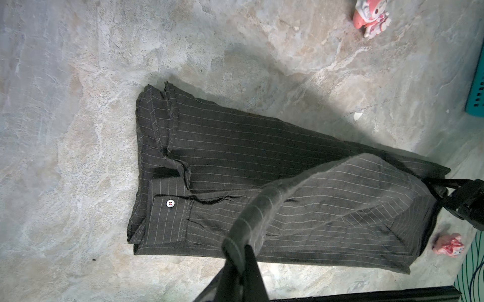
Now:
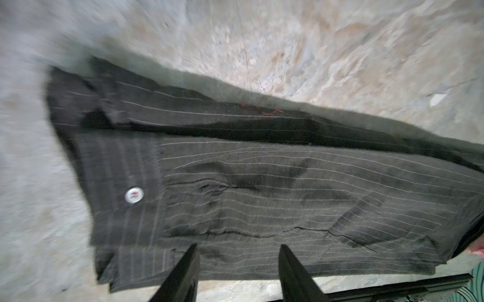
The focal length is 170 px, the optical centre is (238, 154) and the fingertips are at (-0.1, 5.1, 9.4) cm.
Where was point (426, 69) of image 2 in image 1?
[344, 98]
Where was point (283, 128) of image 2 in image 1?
[263, 125]
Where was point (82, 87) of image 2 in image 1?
[158, 95]
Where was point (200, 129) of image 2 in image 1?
[215, 121]
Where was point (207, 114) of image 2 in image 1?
[220, 112]
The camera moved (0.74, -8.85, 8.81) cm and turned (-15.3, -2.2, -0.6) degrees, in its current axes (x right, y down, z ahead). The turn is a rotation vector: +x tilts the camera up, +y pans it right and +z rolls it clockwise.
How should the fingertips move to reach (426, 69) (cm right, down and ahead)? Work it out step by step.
Match in image 1: (344, 98)
Lens distortion: small
With the camera's turn undone = (344, 98) rotated by (15.3, 2.2, 0.6) degrees = (370, 40)
Parallax in x = 370 - 426 = -56 px
Pixels from centre = 370 - 238 = 132 px
Depth = (focal length · move right - pixels from centre · move ahead) / parallax = (170 · 0.74 - 132 · 8.81) / (-56) = (125.8 - 1162.92) / (-56) = -1037.12 / (-56) = 18.5 cm
Right of the camera ≈ 20.4 cm
Down from the camera ≈ -8.6 cm
From the fingertips = (right, down, depth) - fingertips = (20.4, -8.6, 18.5) - (-0.1, 5.1, 9.4) = (20.5, -13.7, 9.1) cm
Between the fingers? no
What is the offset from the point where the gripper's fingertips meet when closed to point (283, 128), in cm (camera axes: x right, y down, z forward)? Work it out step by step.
Match in image 1: (263, 125)
Lens distortion: small
With the camera's turn undone = (263, 125) rotated by (15.3, 2.2, 0.6) degrees = (273, 75)
Parallax in y = 75 - 128 = -53 px
Pixels from centre = 75 - 154 = -79 px
Depth = (focal length · move down - pixels from centre · move ahead) / parallax = (170 · (-8.85) - (-79) · 8.81) / (-53) = (-1504.5 - (-695.99)) / (-53) = -808.51 / (-53) = 15.3 cm
Right of the camera ≈ 4.0 cm
Down from the camera ≈ -2.1 cm
From the fingertips = (right, down, depth) - fingertips = (4.0, -2.1, 15.3) - (-0.1, 5.1, 9.4) = (4.1, -7.2, 5.9) cm
Between the fingers? no
